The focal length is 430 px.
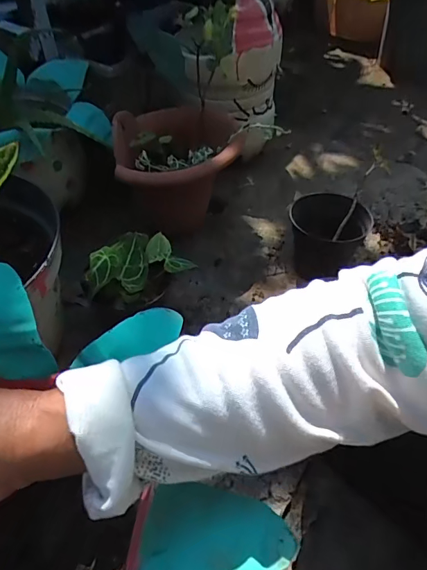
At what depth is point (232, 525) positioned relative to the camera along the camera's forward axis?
25.9 centimetres

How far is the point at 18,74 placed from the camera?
907 mm

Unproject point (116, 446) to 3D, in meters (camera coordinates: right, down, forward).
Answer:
(-0.046, 0.076, 0.202)

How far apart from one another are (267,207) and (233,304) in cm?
33.9

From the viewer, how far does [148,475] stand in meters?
0.221

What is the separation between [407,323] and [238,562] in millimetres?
168

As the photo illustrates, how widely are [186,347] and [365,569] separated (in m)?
0.498

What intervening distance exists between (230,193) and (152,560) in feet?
2.838

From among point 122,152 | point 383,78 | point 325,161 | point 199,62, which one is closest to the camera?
point 122,152

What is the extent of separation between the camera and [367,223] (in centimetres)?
78.1

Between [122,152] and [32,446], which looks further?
[122,152]

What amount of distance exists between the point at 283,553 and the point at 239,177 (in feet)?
2.983

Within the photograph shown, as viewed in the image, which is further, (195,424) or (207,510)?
(207,510)

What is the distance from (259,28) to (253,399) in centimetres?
83.2

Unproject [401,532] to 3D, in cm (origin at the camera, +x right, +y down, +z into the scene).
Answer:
(24.4, 32.2, 55.7)

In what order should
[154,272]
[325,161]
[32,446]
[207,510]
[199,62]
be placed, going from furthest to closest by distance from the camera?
[325,161] > [199,62] > [154,272] > [207,510] > [32,446]

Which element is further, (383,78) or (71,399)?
(383,78)

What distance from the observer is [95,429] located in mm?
198

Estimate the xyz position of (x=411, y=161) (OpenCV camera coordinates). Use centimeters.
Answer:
(55.0, -34.4, 119.1)

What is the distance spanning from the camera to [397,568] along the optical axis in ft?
1.786

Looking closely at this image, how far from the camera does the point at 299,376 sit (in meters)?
0.224

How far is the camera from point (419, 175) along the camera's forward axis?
107.5 cm

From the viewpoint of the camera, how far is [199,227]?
2.955ft
